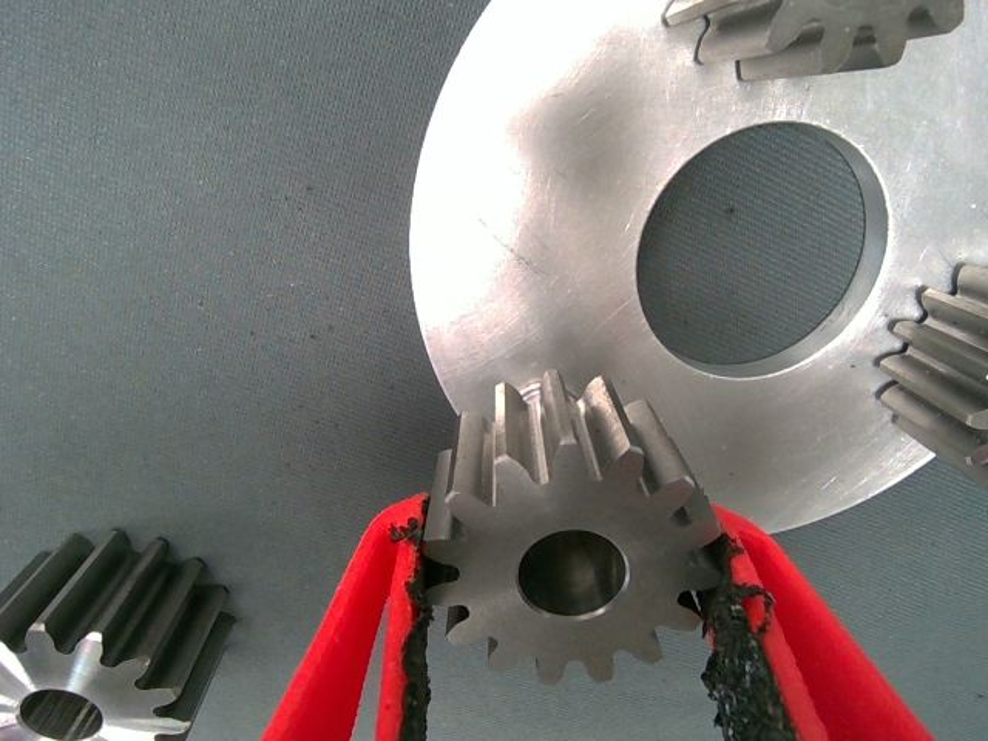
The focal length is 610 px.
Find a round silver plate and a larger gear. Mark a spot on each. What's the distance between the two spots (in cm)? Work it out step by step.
Round silver plate: pixel (575, 107), depth ≈ 10.6 cm
Larger gear: pixel (571, 516), depth ≈ 7.9 cm
Difference across the image ≈ 6.6 cm
Depth difference = 10.6 − 7.9 = 2.7 cm
Total distance = √(difference across the image² + depth difference²) = √(6.6² + 2.7²) = 7.1 cm
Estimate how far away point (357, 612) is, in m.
0.072
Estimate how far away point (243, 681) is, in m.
0.166
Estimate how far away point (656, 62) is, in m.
0.104
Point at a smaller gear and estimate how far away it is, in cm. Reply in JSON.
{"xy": [774, 37], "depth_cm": 8.0}
